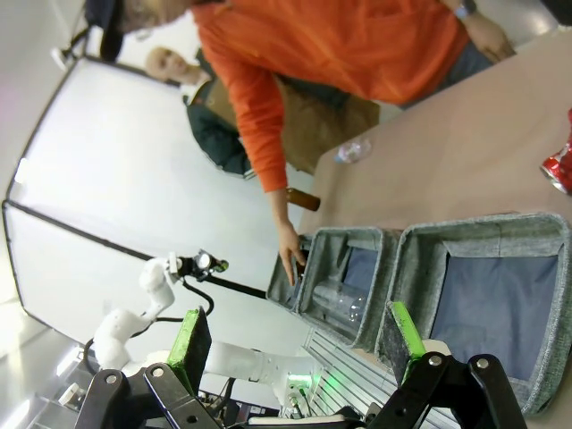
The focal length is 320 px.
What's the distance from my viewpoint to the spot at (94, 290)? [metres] 1.47 metres
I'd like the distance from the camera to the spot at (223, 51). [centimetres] 73 centimetres
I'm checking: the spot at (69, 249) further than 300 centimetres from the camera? No
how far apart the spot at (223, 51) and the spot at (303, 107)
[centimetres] 68 centimetres
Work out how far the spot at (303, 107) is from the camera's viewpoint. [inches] 54 inches
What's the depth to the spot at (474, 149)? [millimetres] 503 millimetres
